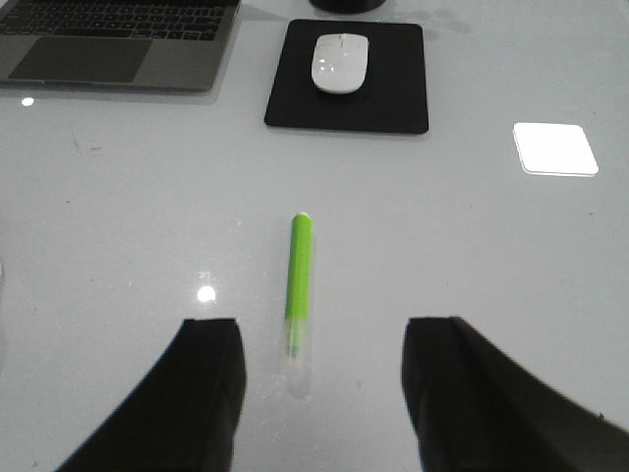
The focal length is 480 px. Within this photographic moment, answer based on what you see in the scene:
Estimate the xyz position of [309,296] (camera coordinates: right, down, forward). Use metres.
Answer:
(-0.002, 0.053, 0.360)

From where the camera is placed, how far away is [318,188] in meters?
0.428

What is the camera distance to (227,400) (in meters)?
0.091

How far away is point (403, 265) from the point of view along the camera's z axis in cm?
37.6

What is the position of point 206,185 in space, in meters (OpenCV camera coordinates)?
(-0.093, -0.035, 0.433)

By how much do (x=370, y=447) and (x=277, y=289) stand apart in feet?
0.414

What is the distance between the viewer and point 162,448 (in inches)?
2.79

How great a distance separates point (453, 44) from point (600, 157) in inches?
8.54

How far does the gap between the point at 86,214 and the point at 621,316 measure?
42.2 cm

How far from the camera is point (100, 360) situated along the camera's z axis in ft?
1.085

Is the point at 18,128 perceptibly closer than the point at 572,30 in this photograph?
Yes

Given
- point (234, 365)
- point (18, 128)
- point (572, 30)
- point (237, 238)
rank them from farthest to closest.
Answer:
1. point (572, 30)
2. point (18, 128)
3. point (237, 238)
4. point (234, 365)

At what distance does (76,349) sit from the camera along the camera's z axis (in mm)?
336

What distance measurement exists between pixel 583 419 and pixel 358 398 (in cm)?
25.4

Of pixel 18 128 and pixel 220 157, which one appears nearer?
pixel 220 157

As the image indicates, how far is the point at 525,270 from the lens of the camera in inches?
14.65

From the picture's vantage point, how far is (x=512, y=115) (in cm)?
48.8

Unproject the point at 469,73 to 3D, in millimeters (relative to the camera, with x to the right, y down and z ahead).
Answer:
(173, -166, 533)

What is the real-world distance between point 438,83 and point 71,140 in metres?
0.379

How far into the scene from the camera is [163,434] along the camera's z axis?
0.074 metres

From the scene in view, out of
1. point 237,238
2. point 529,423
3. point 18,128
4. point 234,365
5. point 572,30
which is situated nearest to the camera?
point 529,423

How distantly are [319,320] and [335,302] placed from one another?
18mm

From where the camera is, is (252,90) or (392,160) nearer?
(392,160)
